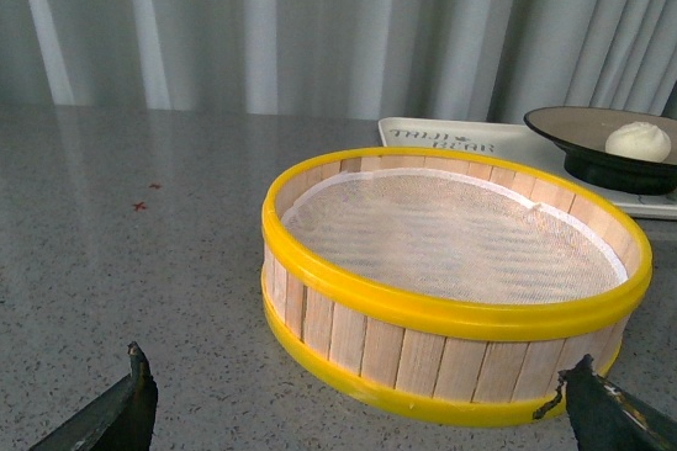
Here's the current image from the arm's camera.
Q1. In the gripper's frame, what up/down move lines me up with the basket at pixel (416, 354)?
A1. 6.8 cm down

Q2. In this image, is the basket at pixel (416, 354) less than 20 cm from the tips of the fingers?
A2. yes

